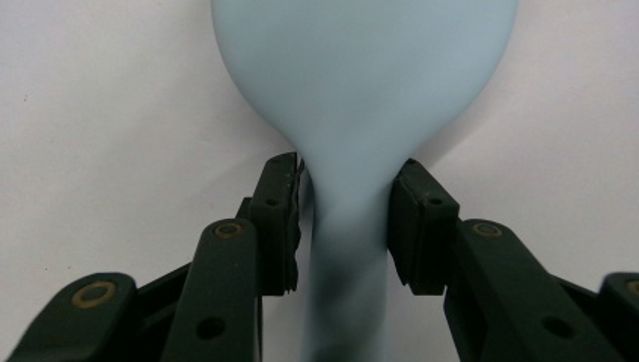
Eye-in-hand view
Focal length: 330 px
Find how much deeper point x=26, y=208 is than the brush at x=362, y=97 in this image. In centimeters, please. 5.1
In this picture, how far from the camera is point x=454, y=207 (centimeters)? 7.0
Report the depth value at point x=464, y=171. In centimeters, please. 11.3
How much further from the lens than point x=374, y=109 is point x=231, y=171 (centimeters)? 4.6
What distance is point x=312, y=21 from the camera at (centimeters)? 6.5
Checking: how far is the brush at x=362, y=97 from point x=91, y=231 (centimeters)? 11.2
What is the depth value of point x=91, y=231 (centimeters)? 12.0
